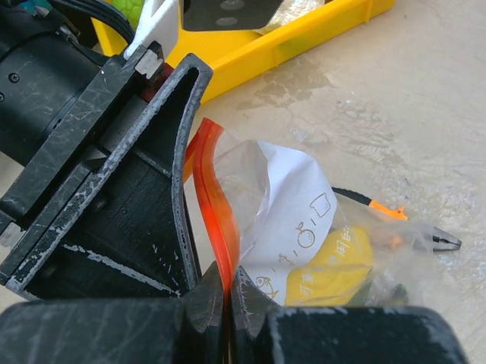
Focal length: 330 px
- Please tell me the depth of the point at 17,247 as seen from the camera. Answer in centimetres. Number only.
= 10.4
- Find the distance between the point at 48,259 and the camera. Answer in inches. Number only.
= 4.5
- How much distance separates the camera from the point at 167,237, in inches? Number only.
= 5.0
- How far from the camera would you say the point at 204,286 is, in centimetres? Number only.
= 10.3
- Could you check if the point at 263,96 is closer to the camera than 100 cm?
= yes
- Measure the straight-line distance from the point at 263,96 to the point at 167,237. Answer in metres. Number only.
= 0.318
